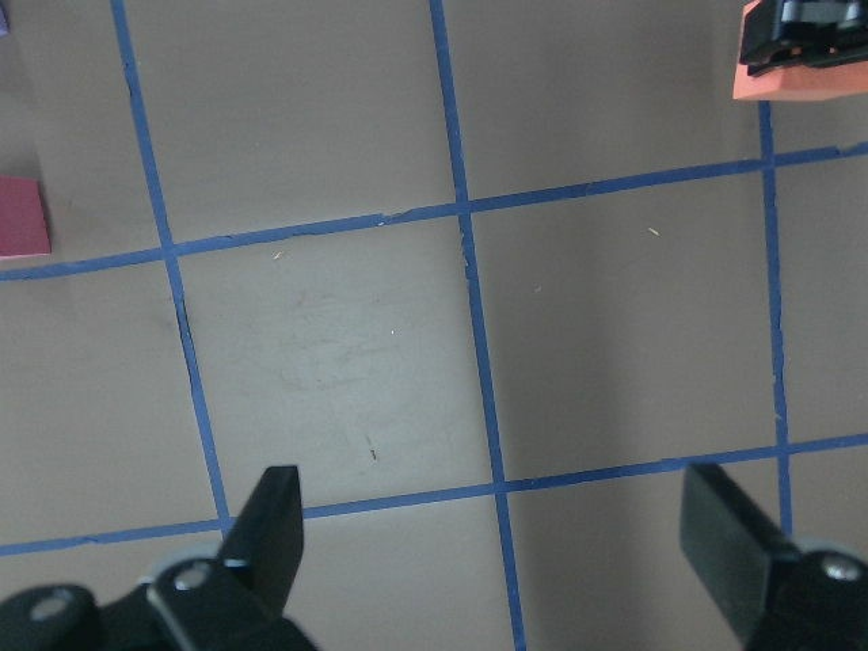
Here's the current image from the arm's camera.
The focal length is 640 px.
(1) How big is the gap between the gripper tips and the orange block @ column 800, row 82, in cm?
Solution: Around 32.6cm, I'd say.
